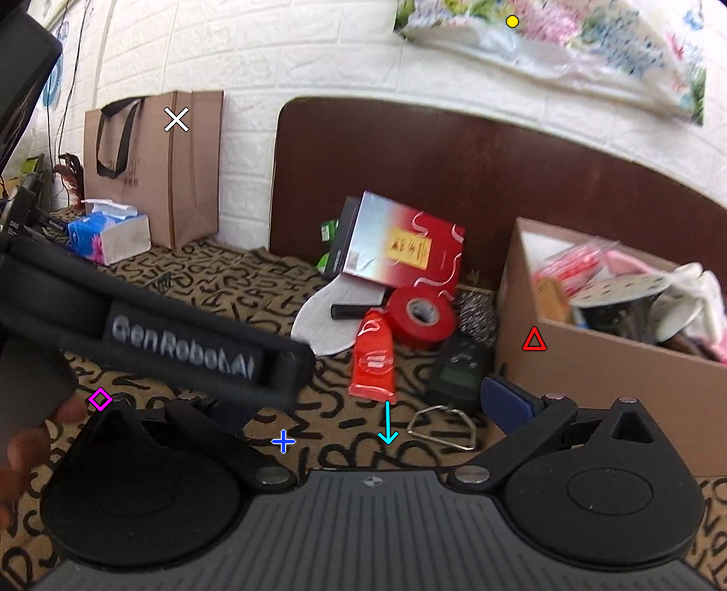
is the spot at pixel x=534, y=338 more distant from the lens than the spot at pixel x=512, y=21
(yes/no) no
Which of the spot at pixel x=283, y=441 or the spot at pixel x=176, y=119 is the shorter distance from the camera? That would be the spot at pixel x=283, y=441.
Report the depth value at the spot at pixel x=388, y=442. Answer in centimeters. 22.0 cm or so.
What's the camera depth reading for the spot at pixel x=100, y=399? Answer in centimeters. Estimated at 19.8 cm.
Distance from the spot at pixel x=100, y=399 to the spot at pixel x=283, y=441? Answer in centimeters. I get 16.0 cm.
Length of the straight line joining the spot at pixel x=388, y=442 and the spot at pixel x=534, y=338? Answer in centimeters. approx 12.0 cm
